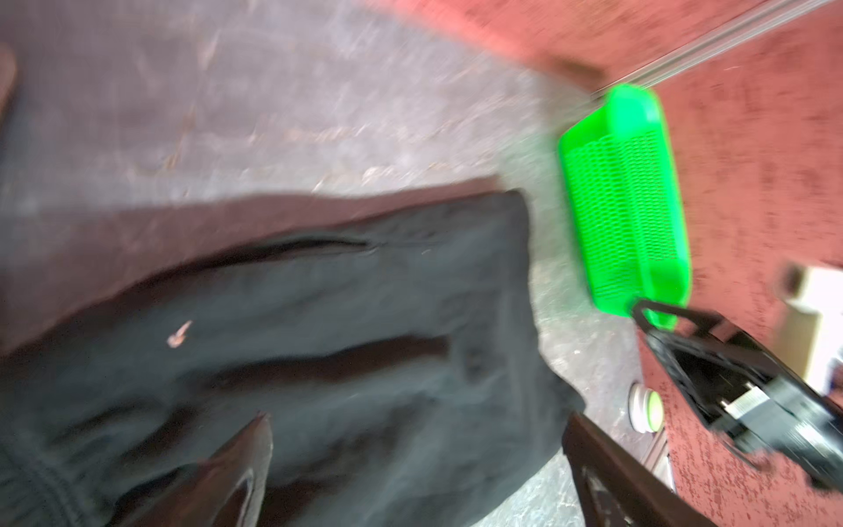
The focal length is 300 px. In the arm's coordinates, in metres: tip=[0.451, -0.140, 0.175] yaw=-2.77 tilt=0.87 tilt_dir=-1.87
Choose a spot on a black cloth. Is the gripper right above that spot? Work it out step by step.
Black cloth: pixel (364, 330)
Going straight down, the gripper lands at: (300, 374)
Gap right in the image ≈ 0.049 m
Gap up in the image ≈ 0.025 m
Image right, in the arm's axes = (cos(yaw), sin(yaw)) = (cos(-2.77), sin(-2.77)) = (-0.932, -0.363)
Image up, in the arm's axes = (-sin(yaw), cos(yaw)) = (0.363, -0.932)
Move = gap right × image right + gap up × image up = 0.049 × (-0.932, -0.363) + 0.025 × (0.363, -0.932) = (-0.037, -0.041) m
Target = tip + move = (0.451, -0.140) + (-0.037, -0.041) = (0.414, -0.181) m
Distance to move = √((-0.037)² + (-0.041)²) = 0.055 m
Lined up (within 0.02 m)? 0.055 ≥ 0.02, so no
